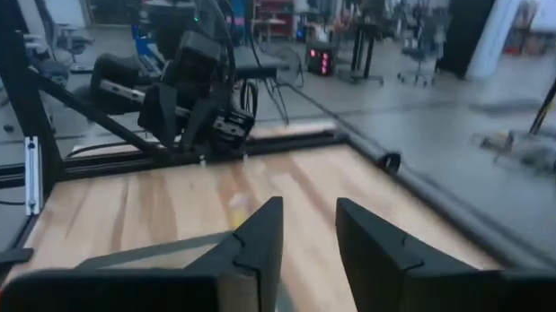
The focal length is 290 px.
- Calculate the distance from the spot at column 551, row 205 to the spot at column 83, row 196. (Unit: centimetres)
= 305.7
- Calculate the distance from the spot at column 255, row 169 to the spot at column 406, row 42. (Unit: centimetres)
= 570.7
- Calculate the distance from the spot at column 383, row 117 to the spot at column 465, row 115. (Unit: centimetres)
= 122.8
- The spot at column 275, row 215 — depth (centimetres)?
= 8.7
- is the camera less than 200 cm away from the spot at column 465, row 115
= No
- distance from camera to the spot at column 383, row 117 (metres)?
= 3.806
